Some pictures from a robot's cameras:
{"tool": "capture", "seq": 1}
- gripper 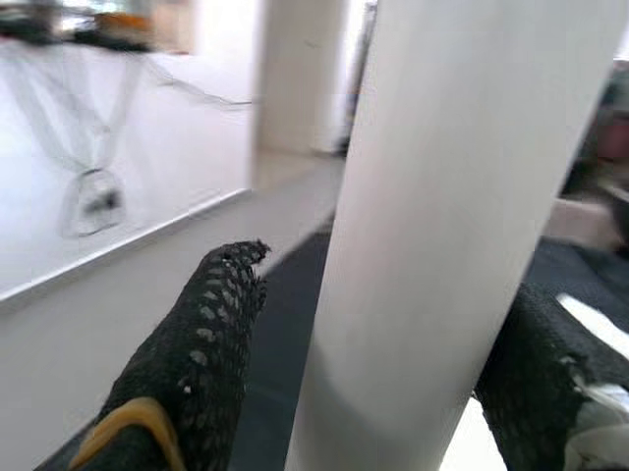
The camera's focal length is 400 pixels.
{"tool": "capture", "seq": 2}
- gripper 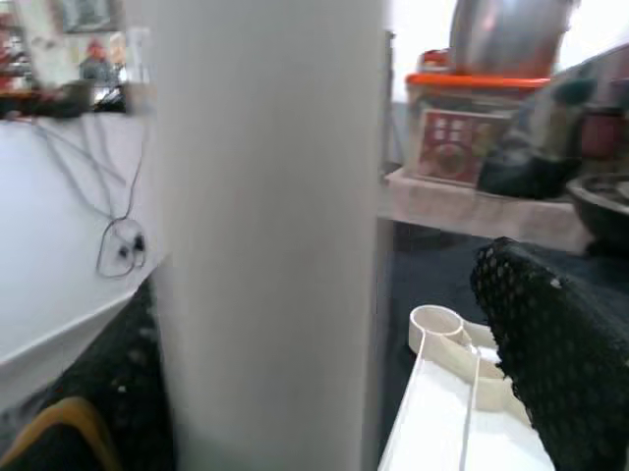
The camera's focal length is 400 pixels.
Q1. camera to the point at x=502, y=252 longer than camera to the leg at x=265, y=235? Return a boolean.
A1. True

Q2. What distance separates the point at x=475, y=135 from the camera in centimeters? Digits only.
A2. 91.3

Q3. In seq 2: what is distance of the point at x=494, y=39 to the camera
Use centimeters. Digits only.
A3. 89.7

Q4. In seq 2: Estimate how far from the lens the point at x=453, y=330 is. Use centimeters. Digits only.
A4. 38.2

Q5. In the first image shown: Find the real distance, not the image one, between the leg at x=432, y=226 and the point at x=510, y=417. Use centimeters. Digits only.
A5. 3.8

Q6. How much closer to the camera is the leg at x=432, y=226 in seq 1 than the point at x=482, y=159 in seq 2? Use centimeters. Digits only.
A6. 86.3

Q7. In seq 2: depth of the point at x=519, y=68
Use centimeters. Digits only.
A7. 89.6

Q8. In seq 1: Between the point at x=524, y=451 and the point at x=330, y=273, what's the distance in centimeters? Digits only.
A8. 4.3

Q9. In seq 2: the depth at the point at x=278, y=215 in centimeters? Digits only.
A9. 6.4

